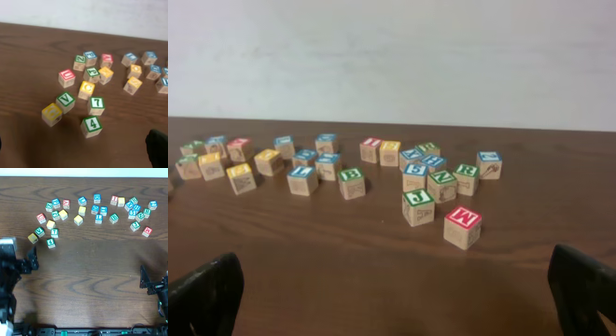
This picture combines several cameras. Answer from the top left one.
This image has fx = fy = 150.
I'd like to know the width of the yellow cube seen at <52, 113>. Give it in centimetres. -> 4 centimetres
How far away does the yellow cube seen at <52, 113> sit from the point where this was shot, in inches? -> 12 inches
